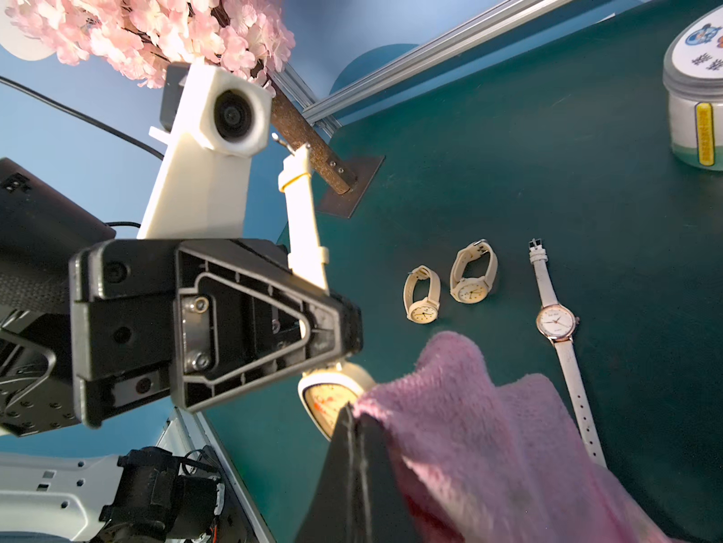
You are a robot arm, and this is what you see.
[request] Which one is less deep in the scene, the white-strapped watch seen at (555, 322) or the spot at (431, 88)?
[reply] white-strapped watch seen at (555, 322)
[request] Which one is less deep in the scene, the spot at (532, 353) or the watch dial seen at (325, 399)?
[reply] watch dial seen at (325, 399)
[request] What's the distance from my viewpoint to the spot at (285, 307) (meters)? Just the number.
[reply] 0.112
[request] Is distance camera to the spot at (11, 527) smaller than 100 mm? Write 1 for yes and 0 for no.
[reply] 0
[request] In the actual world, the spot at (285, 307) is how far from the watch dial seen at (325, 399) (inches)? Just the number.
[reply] 1.3
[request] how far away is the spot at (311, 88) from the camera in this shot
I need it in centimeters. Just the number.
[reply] 77.5
